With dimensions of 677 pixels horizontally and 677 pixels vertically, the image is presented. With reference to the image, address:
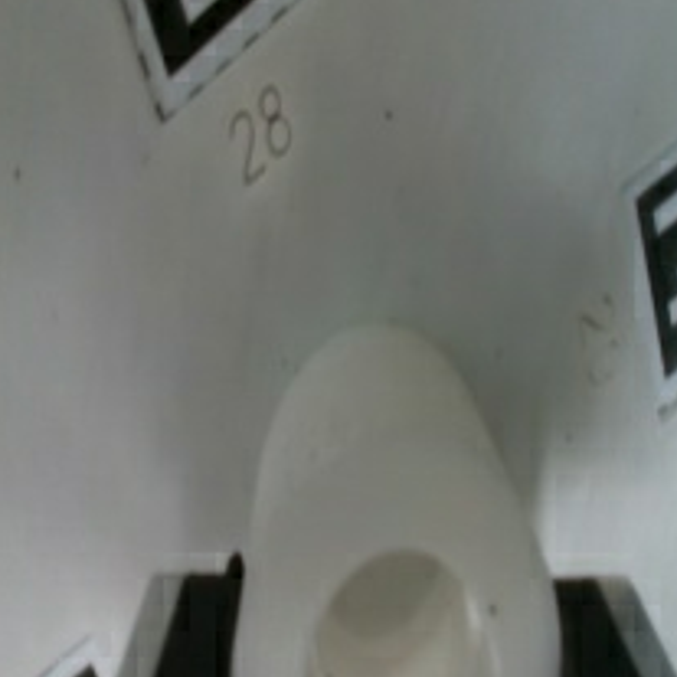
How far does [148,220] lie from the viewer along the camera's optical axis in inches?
3.51

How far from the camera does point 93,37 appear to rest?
0.084 m

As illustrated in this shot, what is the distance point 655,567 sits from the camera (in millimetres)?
105

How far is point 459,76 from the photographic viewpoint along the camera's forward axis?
8.8cm

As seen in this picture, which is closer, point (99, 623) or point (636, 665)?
point (636, 665)

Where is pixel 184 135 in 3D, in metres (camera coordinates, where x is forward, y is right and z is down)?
(0.087, -0.026, -0.019)

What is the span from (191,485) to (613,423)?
0.266 ft

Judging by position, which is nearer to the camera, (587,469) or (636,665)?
(636,665)

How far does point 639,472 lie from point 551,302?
0.093ft

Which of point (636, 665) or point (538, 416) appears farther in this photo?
point (538, 416)

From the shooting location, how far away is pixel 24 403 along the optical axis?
0.093 metres

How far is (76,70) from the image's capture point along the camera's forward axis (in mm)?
85

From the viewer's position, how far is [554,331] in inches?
3.77

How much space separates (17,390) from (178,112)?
0.040 m

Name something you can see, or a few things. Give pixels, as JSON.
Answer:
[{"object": "raised white stub", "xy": [390, 469]}]

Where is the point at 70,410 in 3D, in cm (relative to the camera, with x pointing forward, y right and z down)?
(9.4, -4.8, 0.7)

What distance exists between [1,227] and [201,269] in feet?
0.107

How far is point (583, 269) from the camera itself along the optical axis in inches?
3.70
